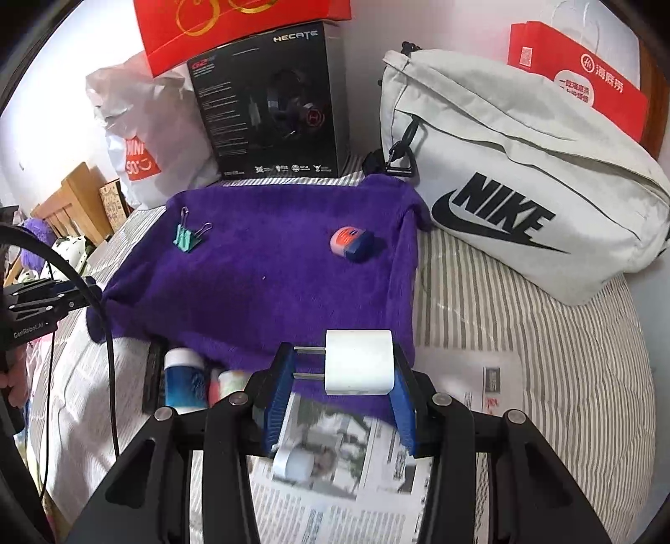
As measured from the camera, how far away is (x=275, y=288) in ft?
0.773

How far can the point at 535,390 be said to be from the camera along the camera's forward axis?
0.155 metres

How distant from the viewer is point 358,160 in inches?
15.52

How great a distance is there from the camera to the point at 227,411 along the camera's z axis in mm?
64

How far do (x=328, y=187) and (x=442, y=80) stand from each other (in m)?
0.172

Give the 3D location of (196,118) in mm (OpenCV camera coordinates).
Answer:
(-229, -264, 298)

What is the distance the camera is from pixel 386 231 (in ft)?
0.852

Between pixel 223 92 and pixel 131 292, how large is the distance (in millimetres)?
294

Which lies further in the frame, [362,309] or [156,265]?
[156,265]

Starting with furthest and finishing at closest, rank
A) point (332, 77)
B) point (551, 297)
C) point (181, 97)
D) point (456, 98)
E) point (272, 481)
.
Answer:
point (181, 97) > point (332, 77) > point (551, 297) > point (456, 98) > point (272, 481)

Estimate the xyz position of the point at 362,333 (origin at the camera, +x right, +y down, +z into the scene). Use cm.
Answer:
(0.9, 2.1, 10.9)

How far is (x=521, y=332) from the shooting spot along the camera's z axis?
0.189 meters

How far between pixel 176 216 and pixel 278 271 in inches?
7.91

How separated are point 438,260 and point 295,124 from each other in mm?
256

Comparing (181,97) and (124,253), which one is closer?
(181,97)

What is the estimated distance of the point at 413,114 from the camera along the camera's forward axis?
19.9 cm

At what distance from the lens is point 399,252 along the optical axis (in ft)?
0.716

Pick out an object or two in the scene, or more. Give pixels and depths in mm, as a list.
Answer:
- white plug adapter (359,362): 102 mm
- pink-and-blue eraser (350,244): 235 mm
